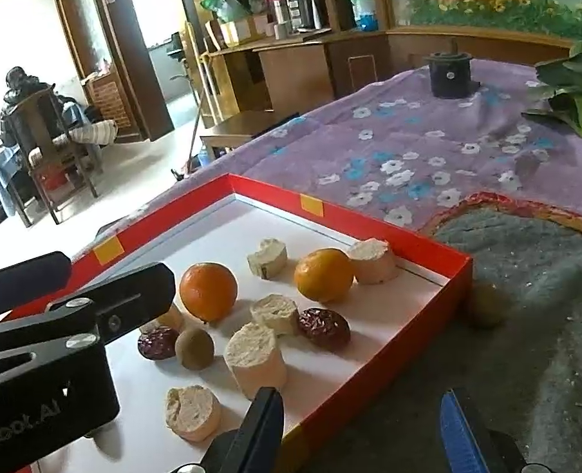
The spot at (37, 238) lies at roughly 103.2 inches from the camera.
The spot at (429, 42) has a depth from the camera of 50.2 inches.
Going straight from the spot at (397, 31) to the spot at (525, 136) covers 46.6 inches.
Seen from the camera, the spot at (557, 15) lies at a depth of 37.0 inches.
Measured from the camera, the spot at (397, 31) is 52.6 inches away.
